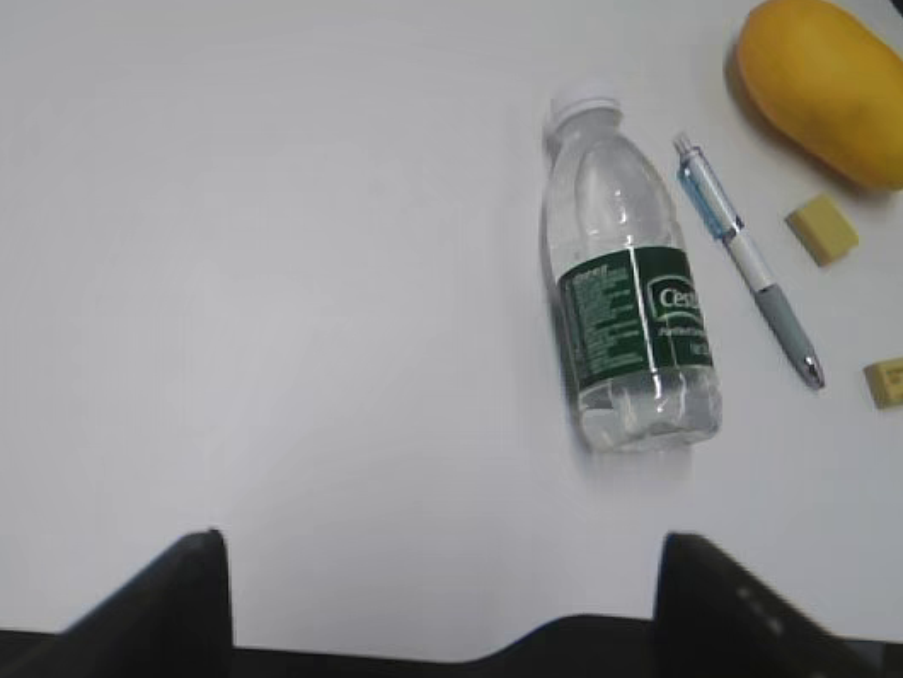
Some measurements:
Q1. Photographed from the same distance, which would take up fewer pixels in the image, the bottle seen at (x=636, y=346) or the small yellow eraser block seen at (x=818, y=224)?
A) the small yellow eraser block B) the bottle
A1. A

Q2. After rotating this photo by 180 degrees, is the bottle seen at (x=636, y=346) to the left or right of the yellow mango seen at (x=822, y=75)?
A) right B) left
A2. A

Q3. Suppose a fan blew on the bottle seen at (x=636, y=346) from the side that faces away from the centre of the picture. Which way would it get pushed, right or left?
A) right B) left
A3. B

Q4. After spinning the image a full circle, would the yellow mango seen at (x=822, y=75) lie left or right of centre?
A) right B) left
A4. A

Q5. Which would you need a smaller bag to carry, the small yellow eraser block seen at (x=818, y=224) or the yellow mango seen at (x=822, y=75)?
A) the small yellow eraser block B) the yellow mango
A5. A

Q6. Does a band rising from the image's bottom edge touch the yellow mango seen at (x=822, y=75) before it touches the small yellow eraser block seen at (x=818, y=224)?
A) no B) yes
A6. A

